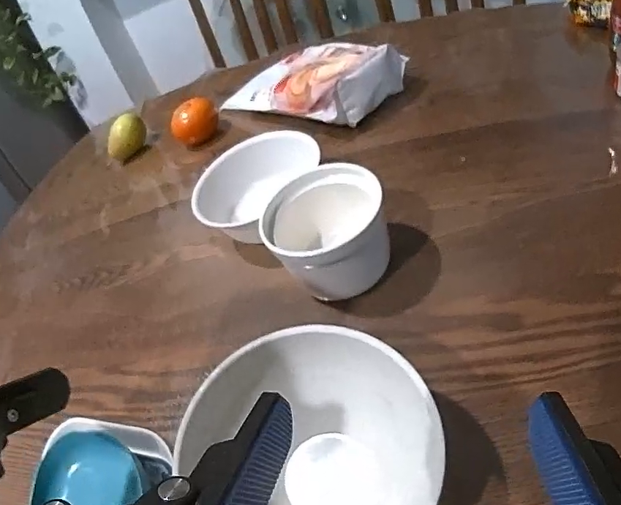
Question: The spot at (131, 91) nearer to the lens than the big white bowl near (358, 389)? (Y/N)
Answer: N

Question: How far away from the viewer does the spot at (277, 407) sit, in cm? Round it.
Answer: approximately 11 cm

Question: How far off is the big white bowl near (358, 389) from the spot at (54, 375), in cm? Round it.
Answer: approximately 16 cm

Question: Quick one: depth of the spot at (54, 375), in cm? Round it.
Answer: approximately 17 cm

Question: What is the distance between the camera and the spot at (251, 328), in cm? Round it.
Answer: approximately 33 cm

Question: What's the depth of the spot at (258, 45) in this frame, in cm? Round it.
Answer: approximately 130 cm

